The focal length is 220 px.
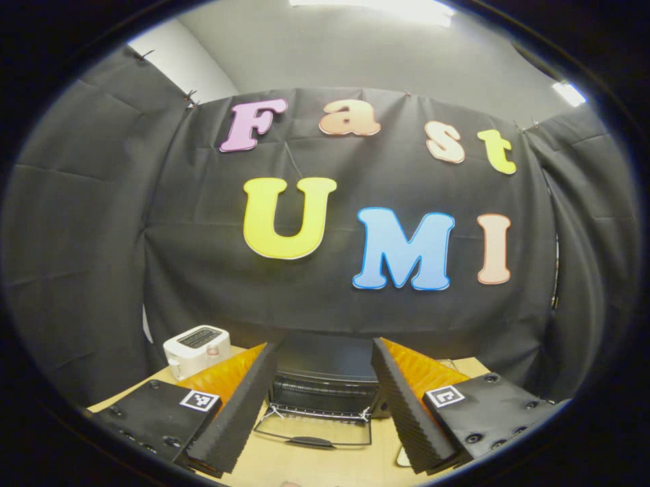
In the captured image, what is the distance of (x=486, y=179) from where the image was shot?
712mm

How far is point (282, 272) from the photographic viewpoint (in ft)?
2.472

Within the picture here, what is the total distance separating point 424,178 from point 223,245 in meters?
0.829

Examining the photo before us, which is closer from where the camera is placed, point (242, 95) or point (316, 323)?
point (316, 323)

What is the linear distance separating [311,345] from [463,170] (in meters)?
0.933

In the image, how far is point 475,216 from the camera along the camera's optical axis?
711mm

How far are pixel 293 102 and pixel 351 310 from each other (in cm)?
104.9

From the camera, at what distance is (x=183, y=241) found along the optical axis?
0.778 metres

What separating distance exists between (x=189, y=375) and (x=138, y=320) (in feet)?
1.740

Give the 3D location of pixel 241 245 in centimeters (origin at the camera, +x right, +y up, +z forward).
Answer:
(-31.3, -0.9, 77.0)

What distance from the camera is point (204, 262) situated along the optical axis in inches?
30.33

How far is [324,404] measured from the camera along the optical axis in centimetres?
43.1

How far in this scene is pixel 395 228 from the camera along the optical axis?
28.98 inches

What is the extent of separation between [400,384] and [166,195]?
1.112 metres

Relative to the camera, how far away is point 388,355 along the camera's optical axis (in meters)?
0.114

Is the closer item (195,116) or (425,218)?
(425,218)

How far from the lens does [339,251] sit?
29.47 inches

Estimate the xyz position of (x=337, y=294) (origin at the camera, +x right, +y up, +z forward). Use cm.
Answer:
(4.5, -20.3, 73.7)

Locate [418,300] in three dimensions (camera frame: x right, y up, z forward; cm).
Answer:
(34.1, -23.2, 70.7)

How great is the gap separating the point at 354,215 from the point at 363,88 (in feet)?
2.404
